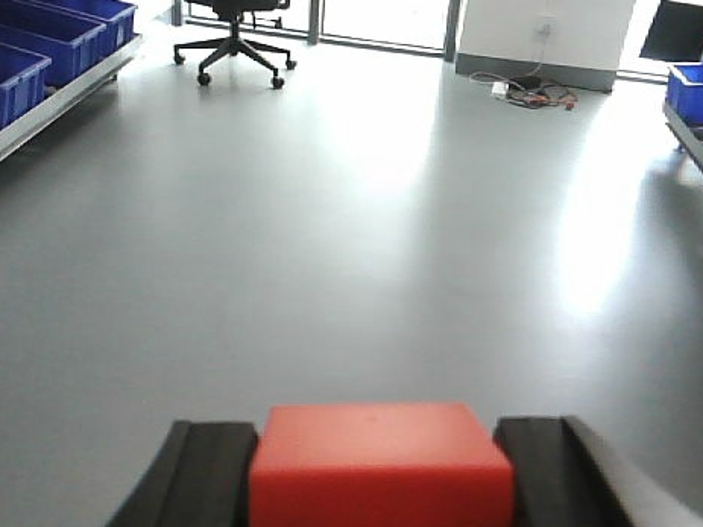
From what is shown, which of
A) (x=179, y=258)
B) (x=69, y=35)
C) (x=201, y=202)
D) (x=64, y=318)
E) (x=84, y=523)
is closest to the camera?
(x=84, y=523)

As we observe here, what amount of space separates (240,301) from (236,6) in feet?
6.365

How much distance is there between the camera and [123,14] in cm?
308.0

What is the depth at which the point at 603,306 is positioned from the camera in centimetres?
216.6

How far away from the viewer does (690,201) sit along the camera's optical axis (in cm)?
290.2

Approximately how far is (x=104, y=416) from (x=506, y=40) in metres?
3.283

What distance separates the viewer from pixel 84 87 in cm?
283.6

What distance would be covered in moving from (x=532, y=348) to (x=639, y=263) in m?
0.699

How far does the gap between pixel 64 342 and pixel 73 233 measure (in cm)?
55.6

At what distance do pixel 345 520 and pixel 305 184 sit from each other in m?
2.647

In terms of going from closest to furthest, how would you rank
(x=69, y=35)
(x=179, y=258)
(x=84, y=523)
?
(x=84, y=523), (x=179, y=258), (x=69, y=35)

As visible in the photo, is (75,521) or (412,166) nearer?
(75,521)

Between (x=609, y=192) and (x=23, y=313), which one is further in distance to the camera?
(x=609, y=192)

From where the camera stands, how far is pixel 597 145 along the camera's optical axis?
11.088 feet

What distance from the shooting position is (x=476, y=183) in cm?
287.6

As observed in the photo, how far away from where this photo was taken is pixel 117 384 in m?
1.685

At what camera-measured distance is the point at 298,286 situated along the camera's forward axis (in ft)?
6.939

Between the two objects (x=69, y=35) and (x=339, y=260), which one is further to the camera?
(x=69, y=35)

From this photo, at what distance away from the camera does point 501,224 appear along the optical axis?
2582 mm

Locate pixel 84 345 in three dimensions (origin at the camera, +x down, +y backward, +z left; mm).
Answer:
(194, -1796, 630)

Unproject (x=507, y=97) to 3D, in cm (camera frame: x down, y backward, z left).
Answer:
(-85.8, -386.3, -80.9)

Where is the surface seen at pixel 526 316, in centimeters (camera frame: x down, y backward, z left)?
(14.9, -208.2, -48.8)

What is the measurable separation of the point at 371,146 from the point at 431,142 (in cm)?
29.4
